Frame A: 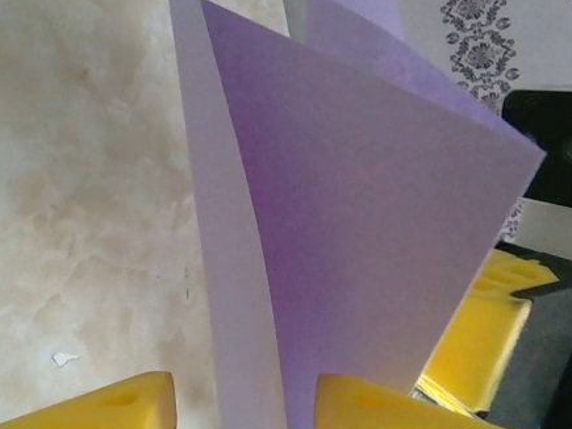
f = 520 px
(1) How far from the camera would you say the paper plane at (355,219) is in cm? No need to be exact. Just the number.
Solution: 11
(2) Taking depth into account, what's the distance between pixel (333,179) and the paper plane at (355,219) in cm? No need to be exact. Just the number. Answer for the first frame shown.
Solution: 1
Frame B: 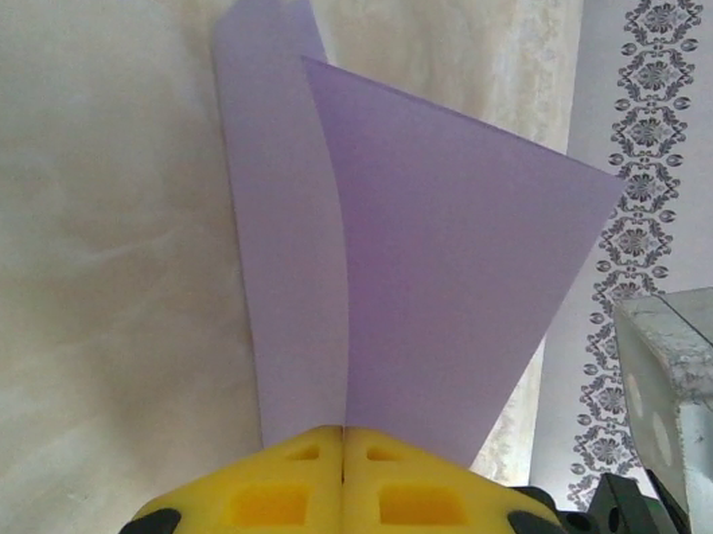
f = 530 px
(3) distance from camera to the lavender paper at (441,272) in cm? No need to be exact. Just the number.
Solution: 10
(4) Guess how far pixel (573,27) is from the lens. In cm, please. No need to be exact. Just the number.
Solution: 49
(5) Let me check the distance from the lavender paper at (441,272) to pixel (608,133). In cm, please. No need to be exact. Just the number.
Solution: 57
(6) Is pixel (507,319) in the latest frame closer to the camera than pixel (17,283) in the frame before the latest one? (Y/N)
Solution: Y
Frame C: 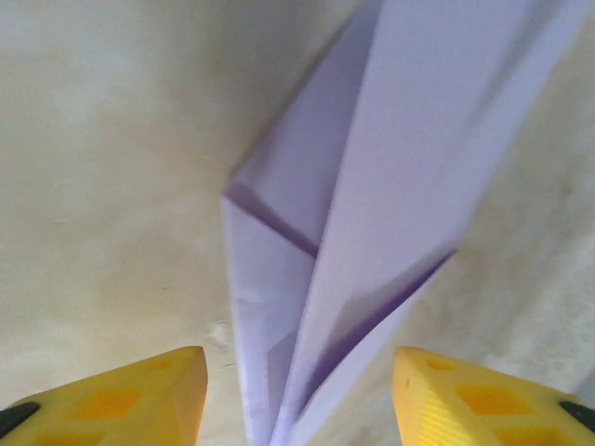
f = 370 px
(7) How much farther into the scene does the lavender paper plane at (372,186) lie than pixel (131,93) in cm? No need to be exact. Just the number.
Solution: 4
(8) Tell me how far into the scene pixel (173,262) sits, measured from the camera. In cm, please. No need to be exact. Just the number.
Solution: 9
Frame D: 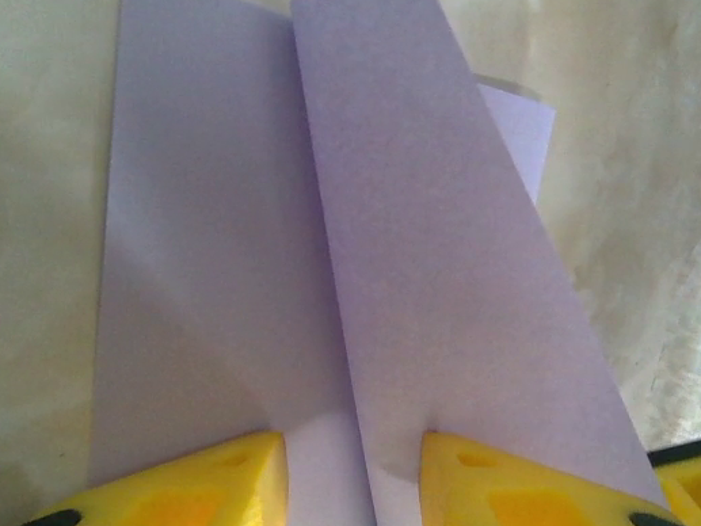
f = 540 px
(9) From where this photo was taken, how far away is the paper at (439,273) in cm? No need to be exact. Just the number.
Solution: 8
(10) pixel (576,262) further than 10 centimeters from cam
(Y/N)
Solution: Y
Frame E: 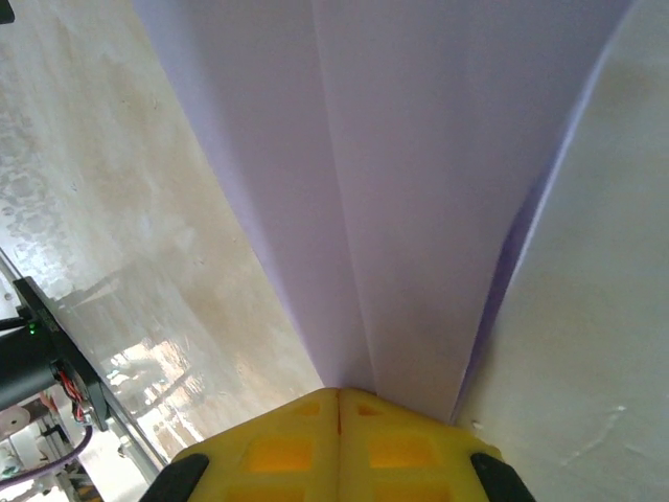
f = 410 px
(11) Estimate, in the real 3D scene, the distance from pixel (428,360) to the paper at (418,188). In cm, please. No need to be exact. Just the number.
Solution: 3
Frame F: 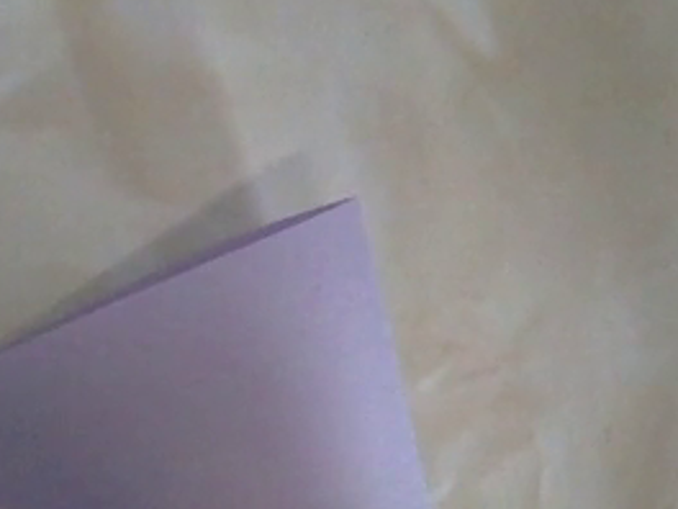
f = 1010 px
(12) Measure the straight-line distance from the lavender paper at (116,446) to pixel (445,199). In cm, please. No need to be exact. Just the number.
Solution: 5
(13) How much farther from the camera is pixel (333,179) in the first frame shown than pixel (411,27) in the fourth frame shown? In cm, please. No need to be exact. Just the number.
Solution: 4
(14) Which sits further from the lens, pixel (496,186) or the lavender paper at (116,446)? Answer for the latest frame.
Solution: pixel (496,186)
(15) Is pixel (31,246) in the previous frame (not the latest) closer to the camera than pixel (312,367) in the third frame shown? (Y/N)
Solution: N
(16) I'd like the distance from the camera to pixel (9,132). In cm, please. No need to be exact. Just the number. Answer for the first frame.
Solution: 23
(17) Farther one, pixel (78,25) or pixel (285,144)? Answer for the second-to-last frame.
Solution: pixel (78,25)
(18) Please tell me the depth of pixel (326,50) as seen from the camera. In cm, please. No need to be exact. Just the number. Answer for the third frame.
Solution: 9
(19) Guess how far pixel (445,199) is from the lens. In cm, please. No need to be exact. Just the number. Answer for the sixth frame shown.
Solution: 11
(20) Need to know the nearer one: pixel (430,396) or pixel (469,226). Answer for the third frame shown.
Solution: pixel (430,396)
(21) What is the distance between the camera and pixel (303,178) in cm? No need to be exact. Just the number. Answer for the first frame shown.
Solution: 11
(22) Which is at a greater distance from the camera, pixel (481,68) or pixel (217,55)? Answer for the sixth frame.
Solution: pixel (481,68)
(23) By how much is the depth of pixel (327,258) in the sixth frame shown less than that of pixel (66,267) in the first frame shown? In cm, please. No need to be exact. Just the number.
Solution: 15
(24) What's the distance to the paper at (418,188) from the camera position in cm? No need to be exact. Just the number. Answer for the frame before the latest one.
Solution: 6
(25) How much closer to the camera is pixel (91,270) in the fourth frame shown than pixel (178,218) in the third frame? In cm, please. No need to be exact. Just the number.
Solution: 2
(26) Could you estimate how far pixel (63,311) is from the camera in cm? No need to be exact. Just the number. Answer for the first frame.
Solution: 25
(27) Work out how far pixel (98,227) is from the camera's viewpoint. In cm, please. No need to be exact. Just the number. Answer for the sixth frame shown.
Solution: 8
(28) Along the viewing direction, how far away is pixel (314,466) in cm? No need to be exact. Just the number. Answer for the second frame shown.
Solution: 8
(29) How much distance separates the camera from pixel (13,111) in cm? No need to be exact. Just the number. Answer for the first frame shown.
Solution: 24
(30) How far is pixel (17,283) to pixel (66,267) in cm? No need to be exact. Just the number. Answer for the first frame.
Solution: 3
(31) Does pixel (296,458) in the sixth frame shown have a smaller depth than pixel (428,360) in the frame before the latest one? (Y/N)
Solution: N
